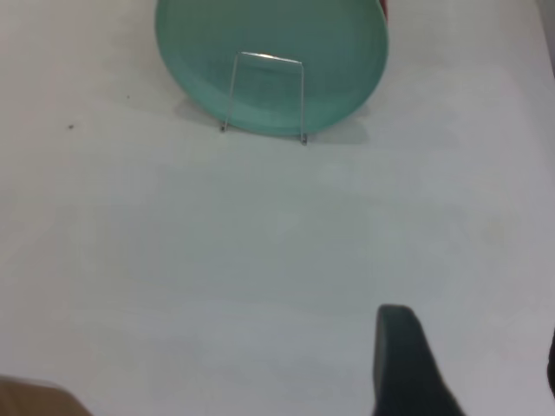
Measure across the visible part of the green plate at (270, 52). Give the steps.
Physical size ≈ 21.1 cm
Opposite edges: (169, 71), (383, 71)
Apparent size = 383 - 169 = 214 px
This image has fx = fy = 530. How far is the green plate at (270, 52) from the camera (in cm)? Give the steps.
Distance = focal length * physical size / apparent size = 530 * 21.1 / 214 = 52.3 cm
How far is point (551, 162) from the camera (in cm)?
55.6
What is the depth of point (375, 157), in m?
0.544
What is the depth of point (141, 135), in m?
0.536
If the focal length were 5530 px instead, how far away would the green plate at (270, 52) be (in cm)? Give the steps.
Distance = focal length * physical size / apparent size = 5530 * 21.1 / 214 = 545.2 cm
